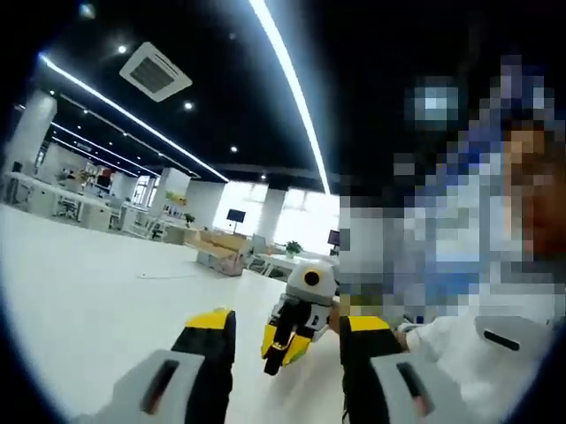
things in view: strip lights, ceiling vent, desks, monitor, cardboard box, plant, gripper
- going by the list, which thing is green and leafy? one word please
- plant
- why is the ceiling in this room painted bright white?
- it isn't white, the ceiling is black with bright strip lights.
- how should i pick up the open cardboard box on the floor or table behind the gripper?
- grip a side wall gently, don't crush it
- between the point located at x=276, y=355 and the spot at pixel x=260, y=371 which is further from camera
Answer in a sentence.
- Depth comparison of the point located at x=276, y=355 and the spot at pixel x=260, y=371: the farther is the spot at pixel x=260, y=371.
